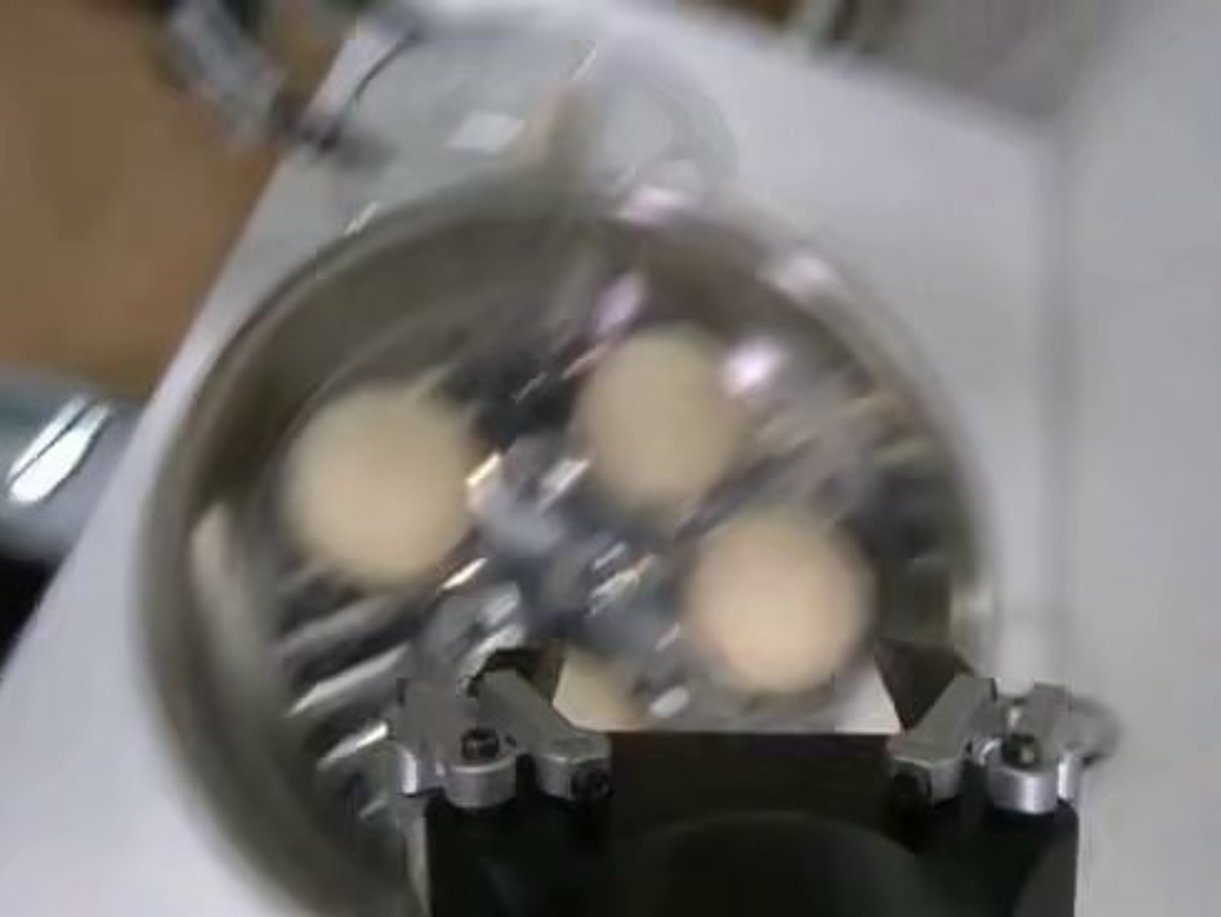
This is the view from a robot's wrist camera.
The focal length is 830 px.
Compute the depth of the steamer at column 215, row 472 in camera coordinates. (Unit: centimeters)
29.0 centimeters.
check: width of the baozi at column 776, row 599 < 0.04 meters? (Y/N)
N.
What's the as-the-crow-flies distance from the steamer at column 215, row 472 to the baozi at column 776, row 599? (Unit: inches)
8.3 inches.
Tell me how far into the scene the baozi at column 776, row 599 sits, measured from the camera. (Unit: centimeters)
32.3 centimeters.
